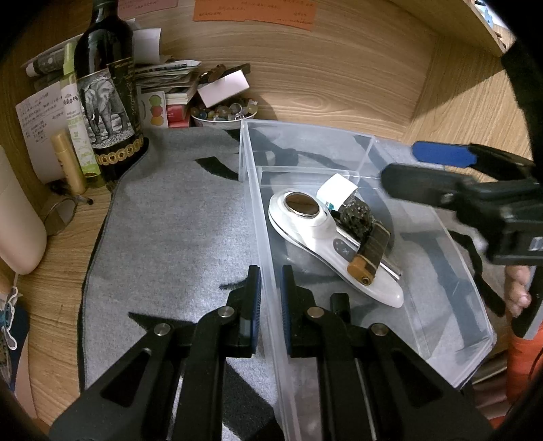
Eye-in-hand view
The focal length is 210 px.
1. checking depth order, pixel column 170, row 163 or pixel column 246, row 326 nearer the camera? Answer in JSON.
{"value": "pixel column 246, row 326"}
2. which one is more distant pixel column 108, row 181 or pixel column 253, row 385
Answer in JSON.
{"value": "pixel column 108, row 181"}
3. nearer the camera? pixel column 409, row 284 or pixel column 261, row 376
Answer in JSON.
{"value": "pixel column 261, row 376"}
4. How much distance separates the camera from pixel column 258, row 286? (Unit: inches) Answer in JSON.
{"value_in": 3.7}
